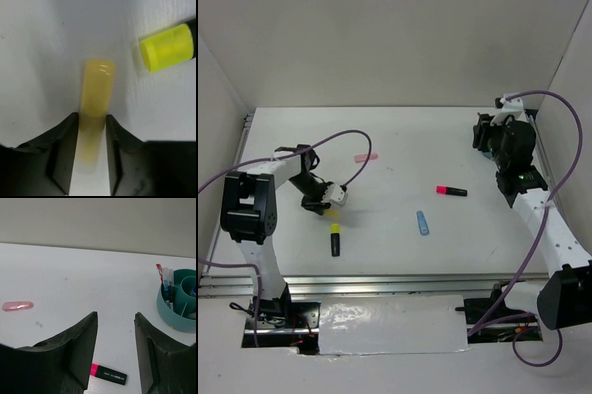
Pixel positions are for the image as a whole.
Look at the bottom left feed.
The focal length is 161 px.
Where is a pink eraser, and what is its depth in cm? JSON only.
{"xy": [17, 305], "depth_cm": 48.1}
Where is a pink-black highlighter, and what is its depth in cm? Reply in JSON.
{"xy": [109, 374], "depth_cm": 37.3}
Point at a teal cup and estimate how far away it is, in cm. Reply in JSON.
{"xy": [179, 316], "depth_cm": 36.0}
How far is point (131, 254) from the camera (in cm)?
59.0
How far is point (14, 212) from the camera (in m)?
0.51
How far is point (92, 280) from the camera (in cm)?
53.2
